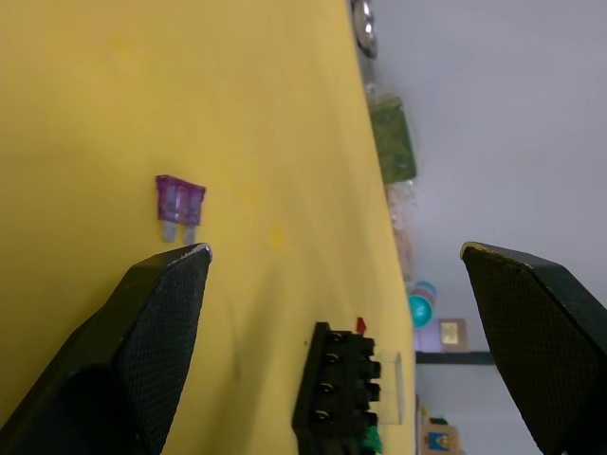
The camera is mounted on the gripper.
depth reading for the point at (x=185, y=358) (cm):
8.3
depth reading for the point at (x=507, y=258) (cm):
8.1
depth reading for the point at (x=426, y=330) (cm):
78.2
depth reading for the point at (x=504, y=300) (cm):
8.1
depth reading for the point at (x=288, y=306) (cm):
18.8
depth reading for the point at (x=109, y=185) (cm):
9.3
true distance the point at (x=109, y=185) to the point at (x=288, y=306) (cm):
11.5
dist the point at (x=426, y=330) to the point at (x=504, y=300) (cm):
76.1
